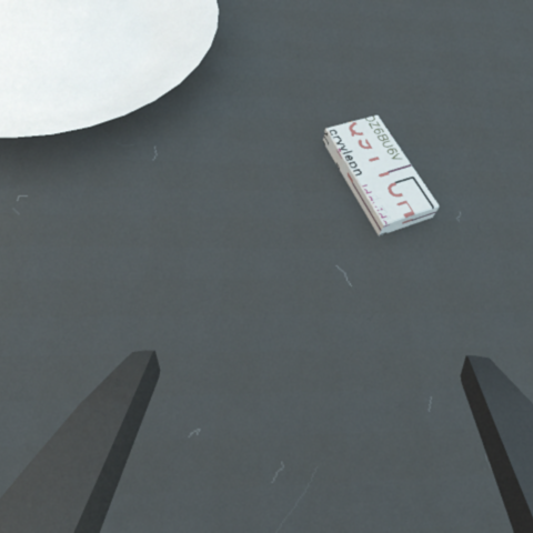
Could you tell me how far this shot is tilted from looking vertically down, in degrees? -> 28°
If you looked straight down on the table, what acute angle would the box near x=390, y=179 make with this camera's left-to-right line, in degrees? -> 68°
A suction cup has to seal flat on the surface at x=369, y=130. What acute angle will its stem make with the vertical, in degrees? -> 0°
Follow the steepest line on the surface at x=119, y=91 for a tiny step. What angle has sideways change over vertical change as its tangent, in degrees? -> 69°
